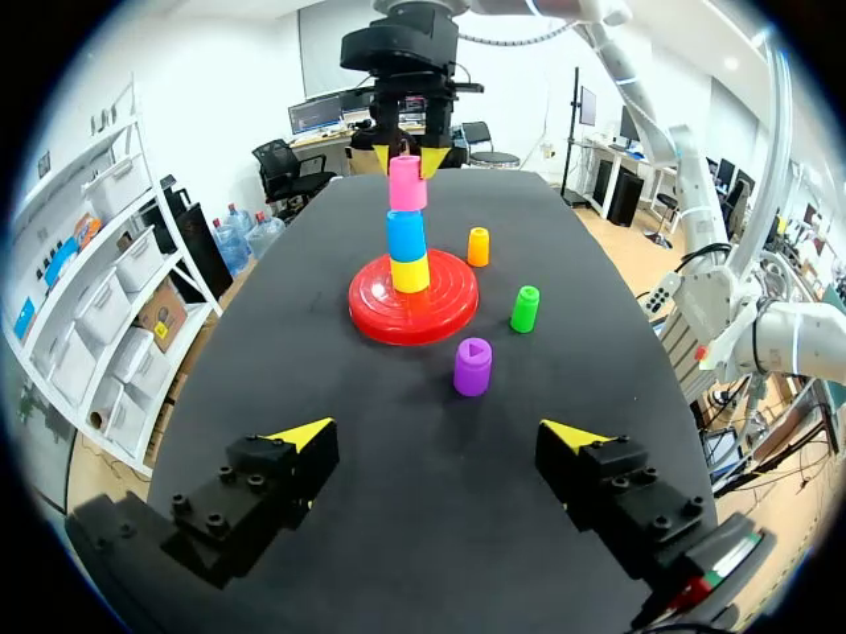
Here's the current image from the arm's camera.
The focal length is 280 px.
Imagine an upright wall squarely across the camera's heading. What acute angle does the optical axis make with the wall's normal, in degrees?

approx. 45°

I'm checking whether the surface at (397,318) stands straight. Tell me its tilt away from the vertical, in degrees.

approx. 83°

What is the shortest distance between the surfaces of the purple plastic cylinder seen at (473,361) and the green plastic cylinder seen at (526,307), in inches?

approx. 3 inches

